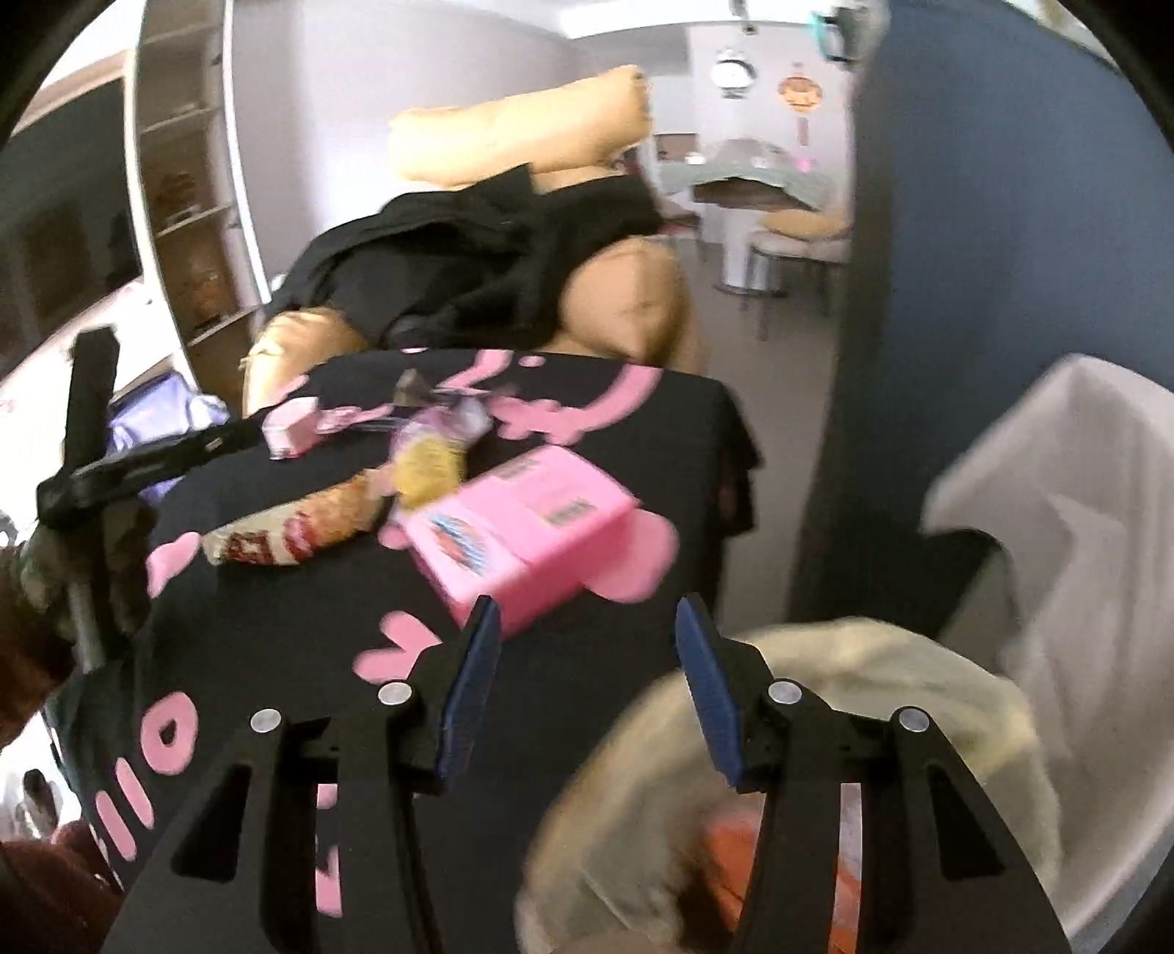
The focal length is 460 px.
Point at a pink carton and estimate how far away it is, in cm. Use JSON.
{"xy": [519, 534], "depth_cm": 22.6}
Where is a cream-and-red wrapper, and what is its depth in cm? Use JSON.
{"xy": [287, 534], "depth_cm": 26.4}
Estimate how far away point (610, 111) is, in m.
0.722
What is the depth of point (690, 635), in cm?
10.0
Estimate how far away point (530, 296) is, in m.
0.558
